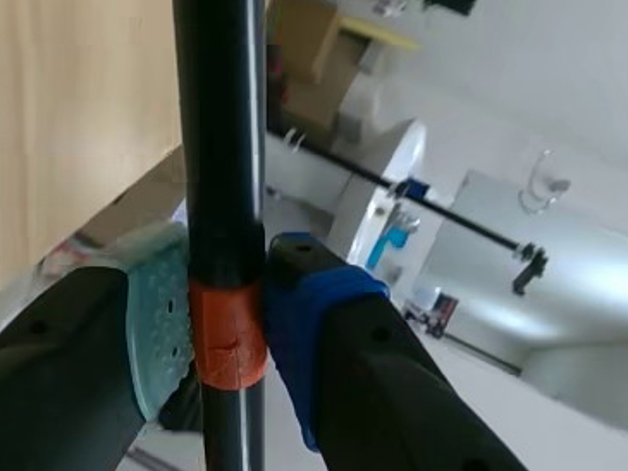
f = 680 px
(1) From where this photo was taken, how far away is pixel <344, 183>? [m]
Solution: roughly 2.139m
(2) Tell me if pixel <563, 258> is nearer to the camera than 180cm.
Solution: no
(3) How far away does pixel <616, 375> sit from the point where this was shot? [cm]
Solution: roughly 226.1cm
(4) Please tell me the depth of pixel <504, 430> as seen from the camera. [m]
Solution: roughly 2.278m
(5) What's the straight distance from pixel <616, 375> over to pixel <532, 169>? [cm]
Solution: roughly 74.9cm
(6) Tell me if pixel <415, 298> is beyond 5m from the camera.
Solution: no
